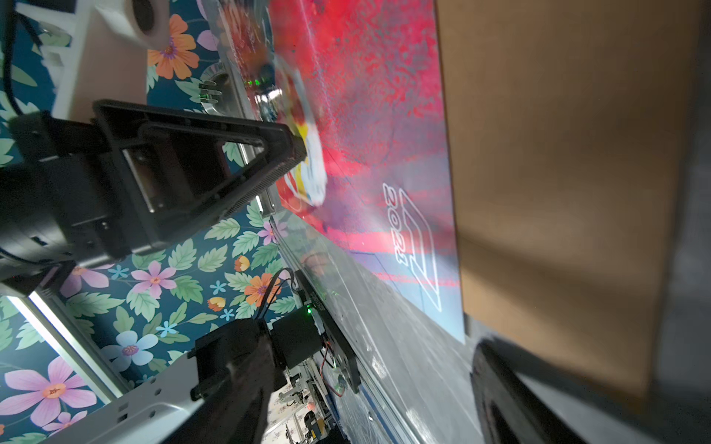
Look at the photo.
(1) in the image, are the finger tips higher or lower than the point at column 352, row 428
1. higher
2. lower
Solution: 1
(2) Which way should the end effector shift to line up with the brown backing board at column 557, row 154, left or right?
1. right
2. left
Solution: 1
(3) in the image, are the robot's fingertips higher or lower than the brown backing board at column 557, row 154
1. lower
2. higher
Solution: 1
